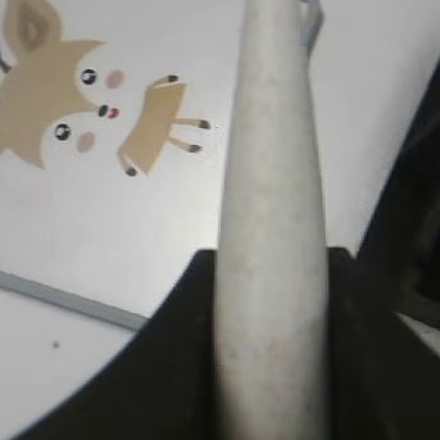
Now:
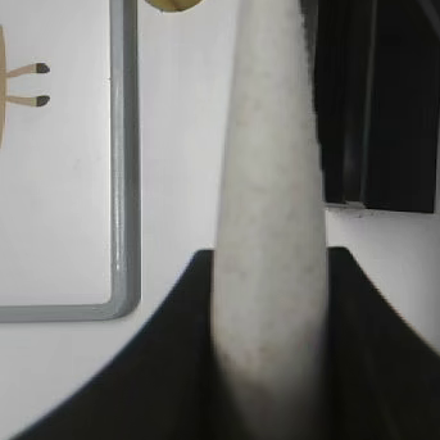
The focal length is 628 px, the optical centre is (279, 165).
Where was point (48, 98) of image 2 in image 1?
[200, 148]
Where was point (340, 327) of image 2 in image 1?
on the gripper
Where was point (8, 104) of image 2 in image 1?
[167, 143]
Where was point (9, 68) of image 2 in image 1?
[178, 116]
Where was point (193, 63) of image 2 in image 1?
[324, 160]
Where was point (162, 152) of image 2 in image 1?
hidden
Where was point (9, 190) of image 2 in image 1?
[141, 209]
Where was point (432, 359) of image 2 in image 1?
on the gripper
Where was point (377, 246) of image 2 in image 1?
hidden
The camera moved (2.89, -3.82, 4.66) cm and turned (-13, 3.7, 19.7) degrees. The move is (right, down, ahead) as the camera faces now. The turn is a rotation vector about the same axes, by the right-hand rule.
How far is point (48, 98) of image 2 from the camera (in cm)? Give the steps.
In image 1: (200, 148)
Lens distortion: small
Corrected for the turn = (200, 148) rotated by (13, -3.7, -19.7) degrees = (130, 40)
Shift in x = 130 - 48 = 82 px
Pixels from centre = 130 - 279 = -149 px
Depth = (focal length × move right - pixels from centre × move ahead) / shift = (628 × 2.89 - (-149) × 4.66) / 82 = (1814.92 - (-694.34)) / 82 = 2509.26 / 82 = 30.6 cm
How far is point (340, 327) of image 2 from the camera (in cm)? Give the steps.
In image 1: it moves with the camera, so can't triangulate
Depth by eye ≈ 9.1 cm
